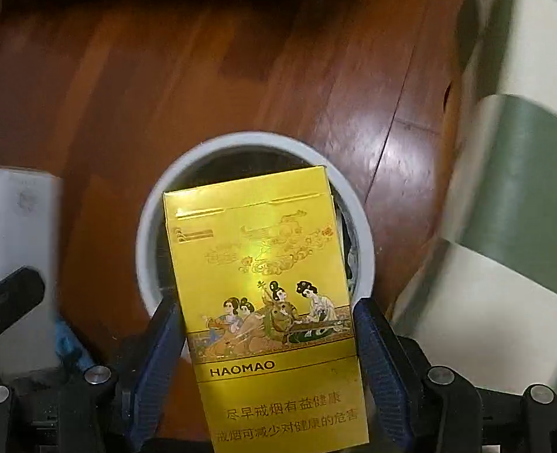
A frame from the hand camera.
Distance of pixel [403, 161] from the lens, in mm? Somewhere near 565mm.
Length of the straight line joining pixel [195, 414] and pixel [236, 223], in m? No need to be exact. It comes to 0.67m.
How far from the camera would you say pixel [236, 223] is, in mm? Its depth is about 118mm.
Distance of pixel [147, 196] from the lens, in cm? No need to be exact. Roughly 72cm from the viewpoint.
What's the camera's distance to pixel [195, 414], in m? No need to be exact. 0.65m from the camera.
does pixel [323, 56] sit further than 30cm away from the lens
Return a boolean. true
